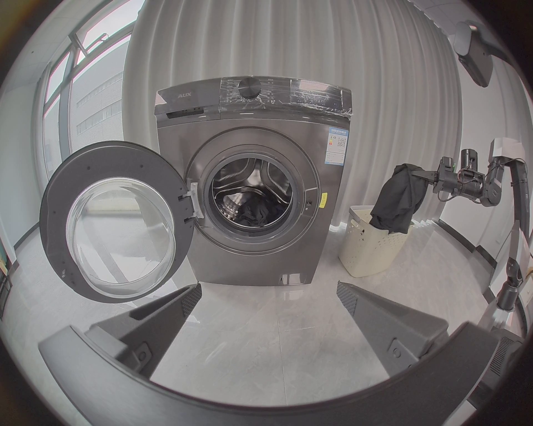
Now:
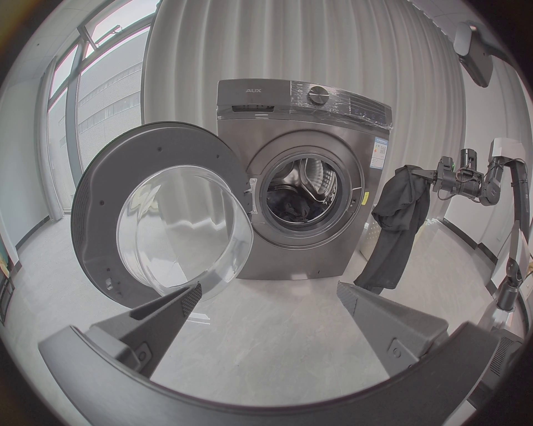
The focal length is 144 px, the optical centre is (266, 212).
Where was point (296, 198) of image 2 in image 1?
[256, 201]
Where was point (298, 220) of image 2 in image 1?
[253, 225]
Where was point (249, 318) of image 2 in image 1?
[204, 321]
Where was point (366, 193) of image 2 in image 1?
[324, 194]
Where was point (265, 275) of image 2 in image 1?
[225, 279]
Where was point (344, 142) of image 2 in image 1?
[289, 137]
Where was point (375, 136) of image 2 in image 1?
[329, 126]
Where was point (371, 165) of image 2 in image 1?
[327, 161]
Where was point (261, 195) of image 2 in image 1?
[203, 199]
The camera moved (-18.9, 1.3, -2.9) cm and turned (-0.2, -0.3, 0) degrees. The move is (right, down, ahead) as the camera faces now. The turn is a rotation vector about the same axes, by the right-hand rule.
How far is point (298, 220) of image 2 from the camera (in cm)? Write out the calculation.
Same point in image 1: (253, 225)
Lens distortion: small
Corrected for the turn = (253, 225) rotated by (0.2, 0.3, 0) degrees = (254, 224)
Parallax in x = 254 - 298 = -44 px
Pixels from centre = 254 - 266 = -12 px
Depth = (focal length × move right - pixels from centre × move ahead) / parallax = (144 × (-18.9) - (-12) × (-2.9)) / (-44) = (-2721.6 - 34.8) / (-44) = -2756.4 / (-44) = 62.6 cm
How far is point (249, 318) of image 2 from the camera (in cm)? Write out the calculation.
Same point in image 1: (204, 321)
Lens distortion: too large to triangulate
Depth by eye ≈ 53.1 cm
